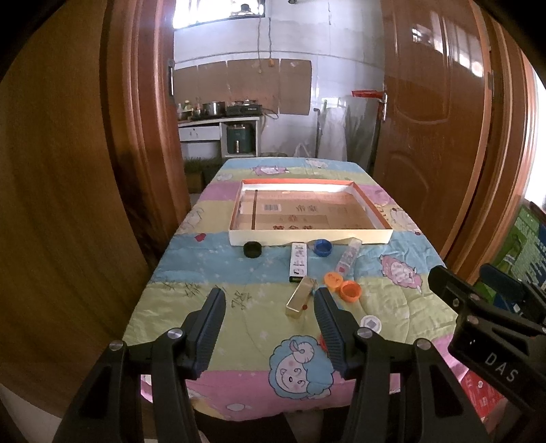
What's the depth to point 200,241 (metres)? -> Approximately 0.365 m
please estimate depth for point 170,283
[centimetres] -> Approximately 28.3 cm
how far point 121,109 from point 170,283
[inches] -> Approximately 11.3 in
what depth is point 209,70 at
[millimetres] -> Approximately 1653 mm
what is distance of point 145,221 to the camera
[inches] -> Approximately 12.4 in
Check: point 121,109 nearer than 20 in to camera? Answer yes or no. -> Yes
